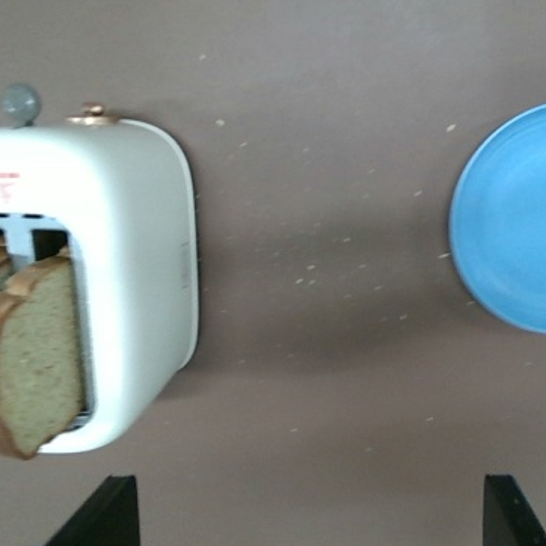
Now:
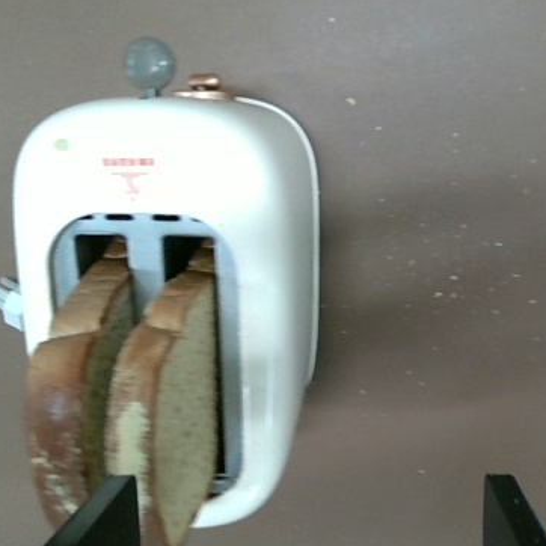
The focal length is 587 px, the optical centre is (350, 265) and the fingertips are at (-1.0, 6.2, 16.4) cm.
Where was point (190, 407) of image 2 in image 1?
[43, 354]
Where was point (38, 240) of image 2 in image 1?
out of view
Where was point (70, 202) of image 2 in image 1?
out of view
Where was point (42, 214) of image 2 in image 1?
out of view
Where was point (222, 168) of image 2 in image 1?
[70, 180]
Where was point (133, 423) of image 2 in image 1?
out of view
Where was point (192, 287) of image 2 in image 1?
[48, 267]
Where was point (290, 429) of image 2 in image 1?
[148, 381]
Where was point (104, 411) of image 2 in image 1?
out of view
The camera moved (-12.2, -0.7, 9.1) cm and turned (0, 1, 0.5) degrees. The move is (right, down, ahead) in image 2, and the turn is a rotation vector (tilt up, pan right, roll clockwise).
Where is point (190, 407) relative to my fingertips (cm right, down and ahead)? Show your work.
Match in image 1: (43, 354)
Lens distortion: small
Without the rotation = (43, 354) rotated by (0, -1, -0.5) degrees = (31, 358)
Disparity in x = 31 - 190 = -159 px
Pixels from centre = 31 - 350 = -319 px
Depth = (focal length * move right - pixels from centre * move ahead) / disparity = (587 * (-12.2) - (-319) * 9.1) / (-159) = (-7161.4 - (-2902.9)) / (-159) = -4258.5 / (-159) = 26.8 cm
Right of the camera = (x - centre x) * depth / focal length = (190 - 350) * 26.8 / 587 = -7.3 cm
Down from the camera = (y - centre y) * depth / focal length = (407 - 265) * 26.8 / 587 = 6.5 cm
From the fingertips = (right, down, depth) - fingertips = (-7.3, 6.5, 26.8) - (-1.0, 6.2, 16.4) = (-6.3, 0.3, 10.4) cm
Between the fingers? no
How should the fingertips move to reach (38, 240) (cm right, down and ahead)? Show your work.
Match in image 1: out of view, so can't triangulate
Depth by eye: about 26.9 cm
Right of the camera = (x - centre x) * depth / focal length = (38 - 350) * 26.9 / 587 = -14.3 cm
Down from the camera = (y - centre y) * depth / focal length = (240 - 265) * 26.9 / 587 = -1.1 cm
From the fingertips = (right, down, depth) - fingertips = (-14.3, -1.1, 26.9) - (-1.0, 6.2, 16.4) = (-13.3, -7.3, 10.5) cm
Between the fingers? no
